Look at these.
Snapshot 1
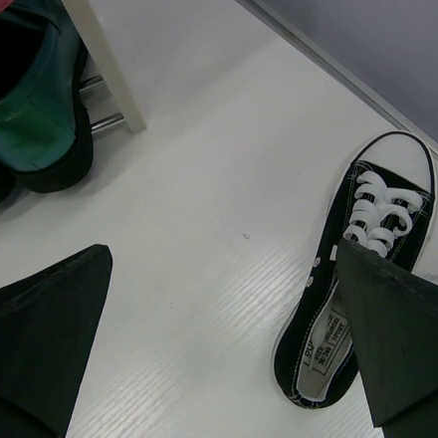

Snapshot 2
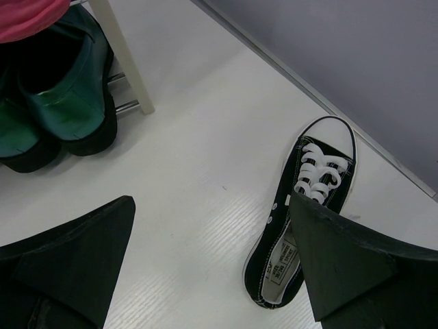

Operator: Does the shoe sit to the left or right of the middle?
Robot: left
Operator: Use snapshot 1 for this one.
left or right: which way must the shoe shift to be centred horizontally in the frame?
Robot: right
